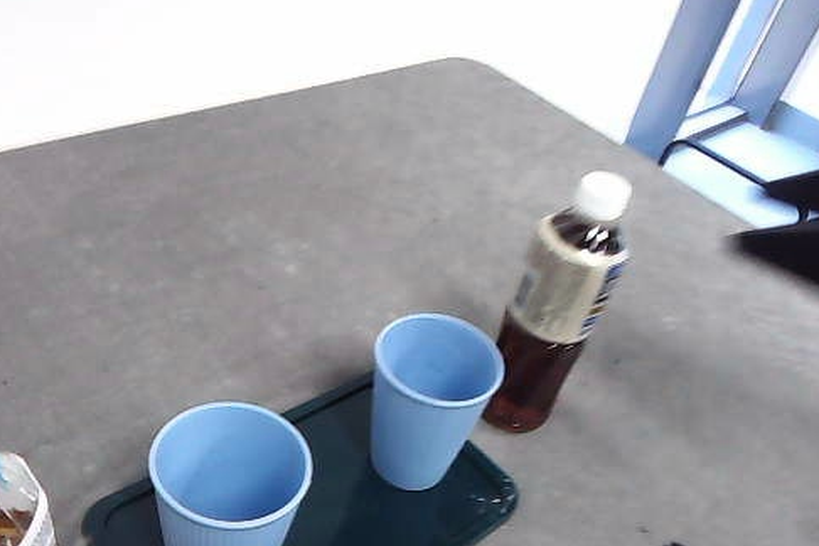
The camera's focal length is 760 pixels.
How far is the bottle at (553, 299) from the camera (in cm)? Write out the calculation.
True size ≈ 5.7 cm
Edge pixels: (520, 286), (599, 317)
Size in the image = √((599 - 520)² + (317 - 286)²) = 85 px
Distance from the camera = focal length × true size / size in the image = 760 × 5.7 / 85 = 51.0 cm
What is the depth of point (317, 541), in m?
0.508
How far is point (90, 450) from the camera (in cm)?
52.8
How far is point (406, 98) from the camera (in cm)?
101.6
